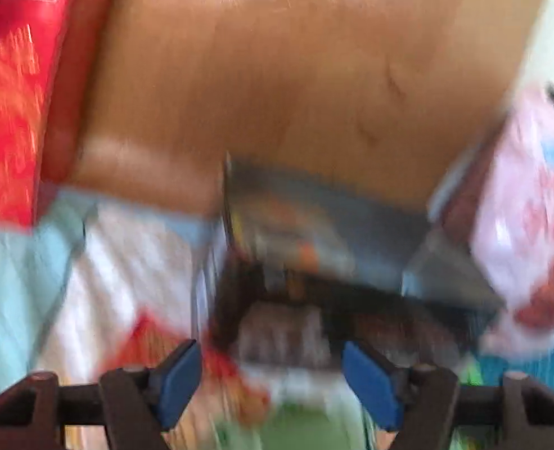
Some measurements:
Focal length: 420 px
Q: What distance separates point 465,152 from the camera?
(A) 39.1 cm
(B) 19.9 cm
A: (A) 39.1 cm
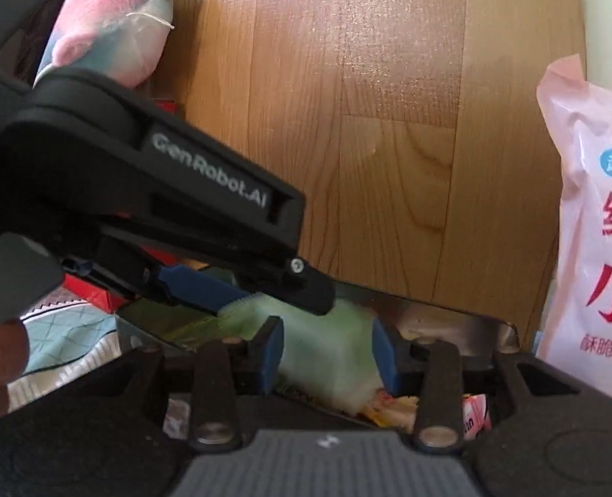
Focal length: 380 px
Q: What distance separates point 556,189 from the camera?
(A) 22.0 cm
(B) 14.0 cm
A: (A) 22.0 cm
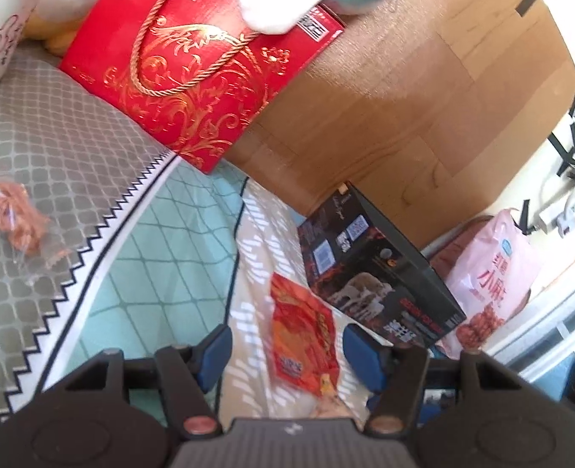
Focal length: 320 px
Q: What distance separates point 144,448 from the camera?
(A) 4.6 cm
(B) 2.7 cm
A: (A) 4.6 cm
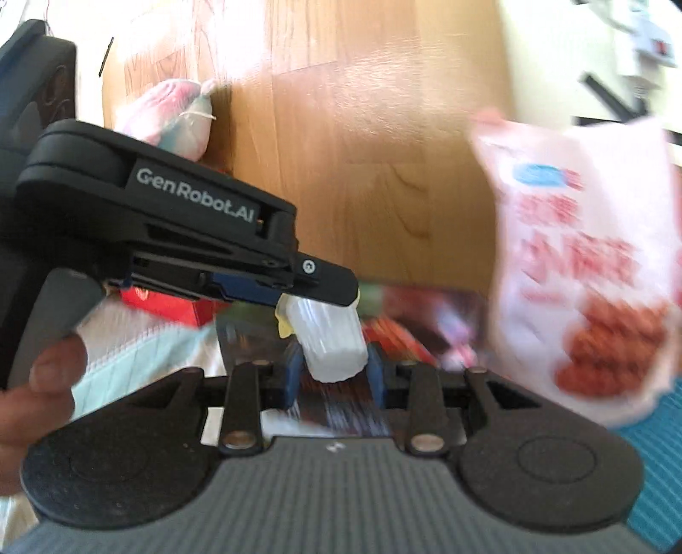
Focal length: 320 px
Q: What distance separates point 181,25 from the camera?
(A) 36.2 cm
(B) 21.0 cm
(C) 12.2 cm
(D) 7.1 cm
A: (A) 36.2 cm
